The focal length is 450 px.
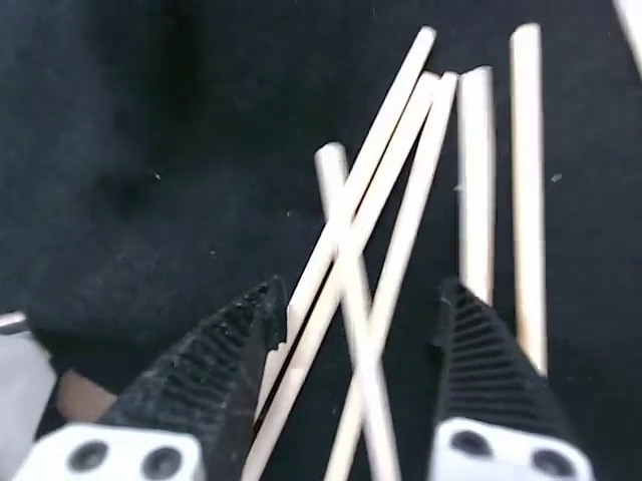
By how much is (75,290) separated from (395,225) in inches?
3.98

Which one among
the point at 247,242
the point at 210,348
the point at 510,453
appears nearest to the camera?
the point at 510,453

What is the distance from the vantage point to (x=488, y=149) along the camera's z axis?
0.390ft

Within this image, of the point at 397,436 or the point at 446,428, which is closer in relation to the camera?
the point at 446,428

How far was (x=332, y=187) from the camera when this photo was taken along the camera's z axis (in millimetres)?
127

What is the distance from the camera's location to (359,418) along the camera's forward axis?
0.129 metres

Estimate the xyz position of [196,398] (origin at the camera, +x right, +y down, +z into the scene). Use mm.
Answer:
(-23, 32, 88)

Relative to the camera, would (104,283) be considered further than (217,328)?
Yes

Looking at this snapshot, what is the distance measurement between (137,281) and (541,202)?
0.382ft

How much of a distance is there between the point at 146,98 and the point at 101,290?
0.198 feet

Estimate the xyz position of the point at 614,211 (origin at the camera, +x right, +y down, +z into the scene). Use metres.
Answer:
(0.075, -0.005, 0.115)

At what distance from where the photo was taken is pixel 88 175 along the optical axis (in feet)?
0.463

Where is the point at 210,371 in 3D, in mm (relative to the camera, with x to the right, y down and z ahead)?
(-22, 29, 95)

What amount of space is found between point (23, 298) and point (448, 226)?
134 mm

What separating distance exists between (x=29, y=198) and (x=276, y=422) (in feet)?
0.342

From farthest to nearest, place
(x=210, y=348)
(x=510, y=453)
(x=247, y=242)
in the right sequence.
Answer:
1. (x=247, y=242)
2. (x=210, y=348)
3. (x=510, y=453)

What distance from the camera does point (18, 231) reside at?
0.147 meters

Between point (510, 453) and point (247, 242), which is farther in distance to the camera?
point (247, 242)

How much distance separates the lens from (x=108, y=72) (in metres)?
0.138

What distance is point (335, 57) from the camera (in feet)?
0.411

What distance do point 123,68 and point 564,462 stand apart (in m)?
0.144

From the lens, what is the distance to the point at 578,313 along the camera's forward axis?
0.117 m

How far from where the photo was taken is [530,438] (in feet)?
0.245
